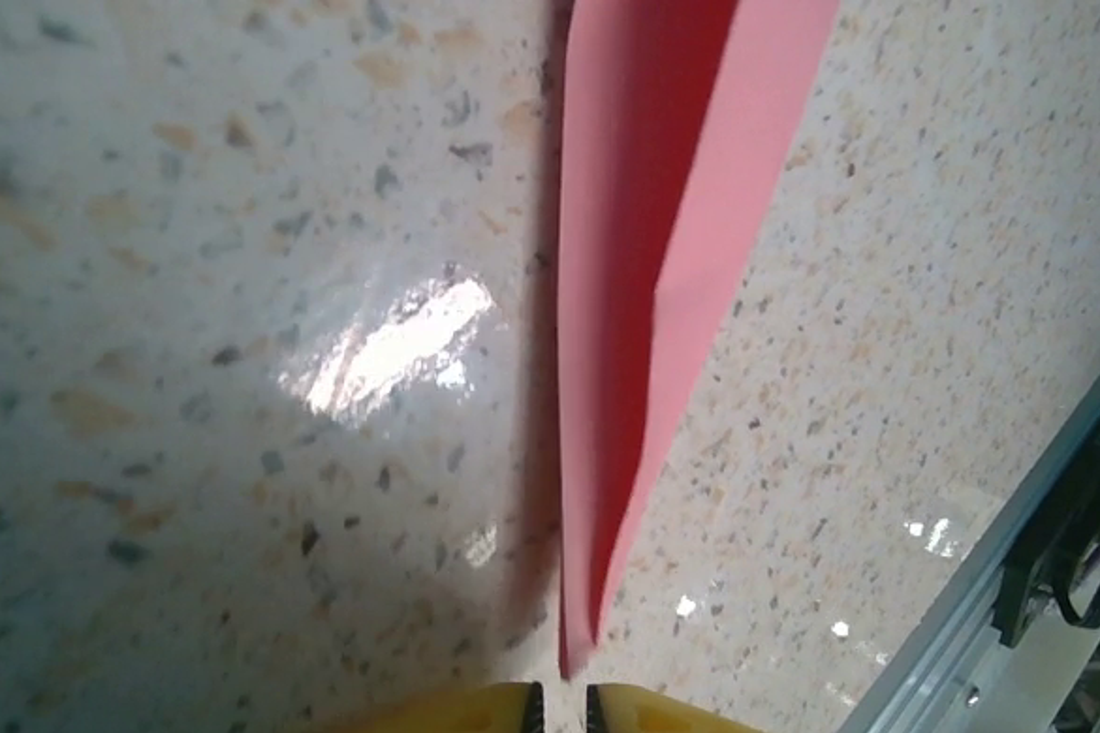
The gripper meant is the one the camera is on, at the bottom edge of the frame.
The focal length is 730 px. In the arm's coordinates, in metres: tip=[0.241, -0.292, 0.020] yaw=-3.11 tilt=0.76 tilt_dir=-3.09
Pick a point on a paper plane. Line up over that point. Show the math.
Paper plane: at (649, 245)
Spot straight below the gripper: (519, 681)
Error right in the image ≈ 0.014 m
Error up in the image ≈ 0.058 m
Image right, in the arm's axes = (cos(yaw), sin(yaw)) = (cos(-3.11), sin(-3.11)) = (-1.000, -0.032)
Image up, in the arm's axes = (-sin(yaw), cos(yaw)) = (0.032, -1.000)
Move = error right · image right + error up · image up = 0.014 · (-1.000, -0.032) + 0.058 · (0.032, -1.000) = (-0.012, -0.058) m
Goal = tip + move = (0.241, -0.292) + (-0.012, -0.058) = (0.229, -0.350) m
Length of the move = √((-0.012)² + (-0.058)²) = 0.059 m
Lined up already (within 0.02 m)? 0.059 ≥ 0.02, so no
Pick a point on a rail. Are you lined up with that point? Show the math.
Rail: at (920, 690)
Spot straight below the gripper: (519, 681)
Error right in the image ≈ 0.189 m
Error up in the image ≈ -0.128 m
Image right, in the arm's axes = (cos(yaw), sin(yaw)) = (cos(-3.11), sin(-3.11)) = (-1.000, -0.032)
Image up, in the arm's axes = (-sin(yaw), cos(yaw)) = (0.032, -1.000)
Move = error right · image right + error up · image up = 0.189 · (-1.000, -0.032) + (-0.128) · (0.032, -1.000) = (-0.193, 0.122) m
Goal = tip + move = (0.241, -0.292) + (-0.193, 0.122) = (0.048, -0.170) m
Length of the move = √((-0.193)² + 0.122²) = 0.228 m
Lined up (within 0.02 m)? 0.228 ≥ 0.02, so no
